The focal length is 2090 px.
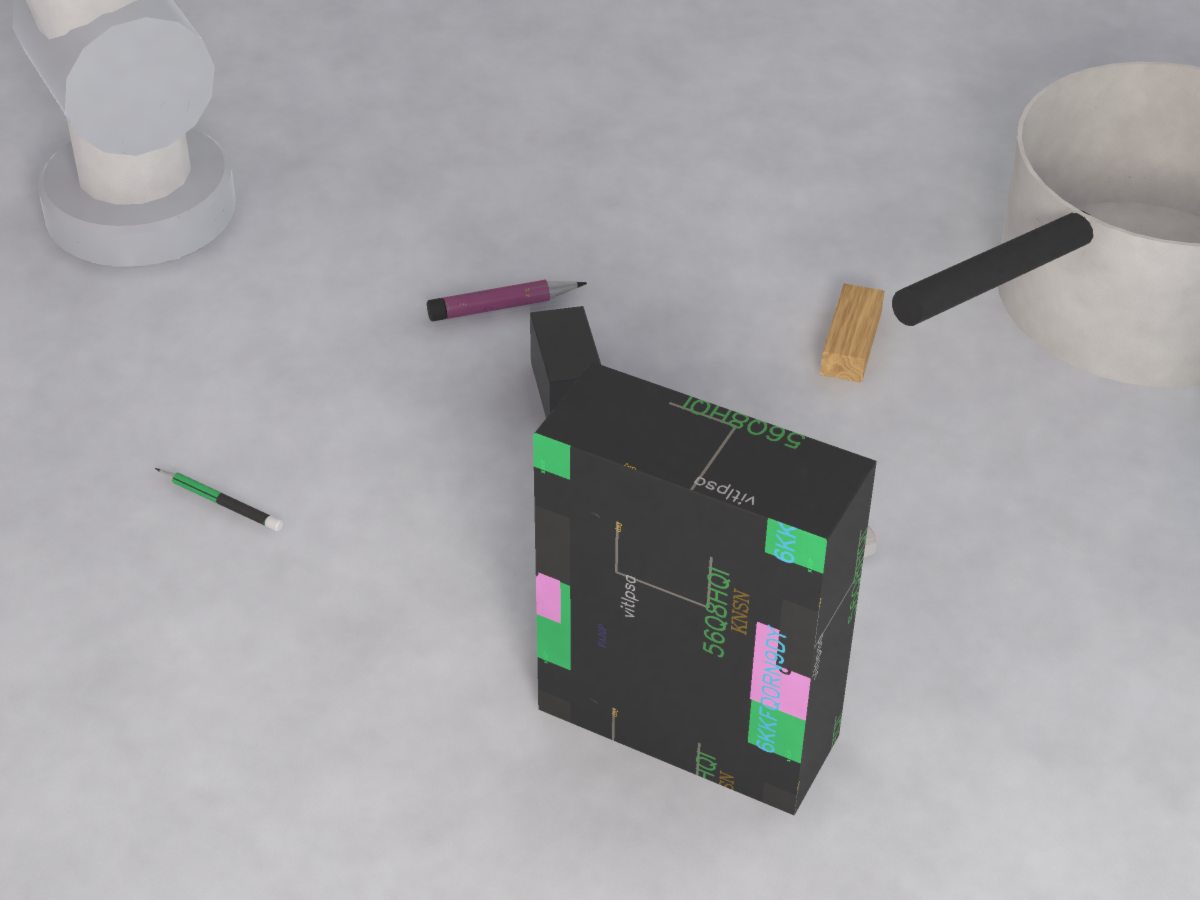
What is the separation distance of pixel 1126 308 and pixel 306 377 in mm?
514

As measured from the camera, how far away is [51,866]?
1054mm

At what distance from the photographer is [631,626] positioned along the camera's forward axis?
1.046 m

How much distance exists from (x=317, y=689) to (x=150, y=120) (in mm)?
420

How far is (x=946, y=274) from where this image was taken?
1.184 meters

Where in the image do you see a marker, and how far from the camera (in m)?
(497, 298), 1.366 m

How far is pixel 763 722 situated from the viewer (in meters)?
1.044

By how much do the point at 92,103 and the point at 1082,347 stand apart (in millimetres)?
644

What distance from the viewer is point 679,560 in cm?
99.7

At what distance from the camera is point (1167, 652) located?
1.164m

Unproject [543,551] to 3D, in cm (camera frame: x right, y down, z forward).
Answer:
(-2.8, 5.1, 104.2)

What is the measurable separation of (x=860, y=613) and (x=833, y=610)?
18.7 cm

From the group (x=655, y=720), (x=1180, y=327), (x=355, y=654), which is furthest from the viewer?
(x=1180, y=327)

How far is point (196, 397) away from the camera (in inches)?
51.64

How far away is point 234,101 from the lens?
61.02 inches

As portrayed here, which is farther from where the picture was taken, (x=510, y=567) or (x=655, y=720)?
(x=510, y=567)

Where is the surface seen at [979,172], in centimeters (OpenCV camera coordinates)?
(27.1, -19.8, 149.2)

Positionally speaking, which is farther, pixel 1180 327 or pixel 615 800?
pixel 1180 327
